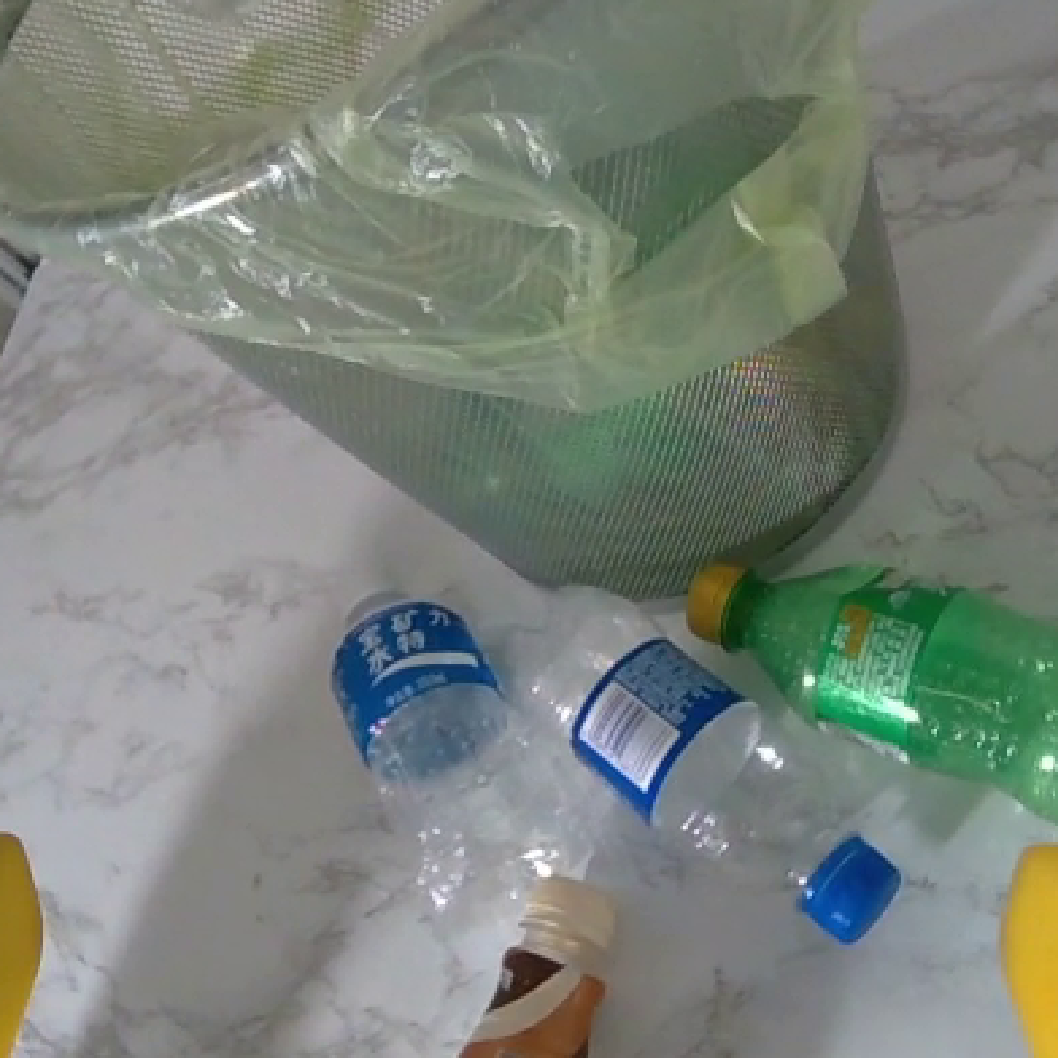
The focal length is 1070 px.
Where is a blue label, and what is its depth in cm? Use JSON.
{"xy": [657, 697], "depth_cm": 36.9}
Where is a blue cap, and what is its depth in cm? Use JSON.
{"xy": [848, 892], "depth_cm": 32.8}
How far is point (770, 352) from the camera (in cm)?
33.1
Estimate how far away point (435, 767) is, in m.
0.419
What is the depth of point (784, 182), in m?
0.283
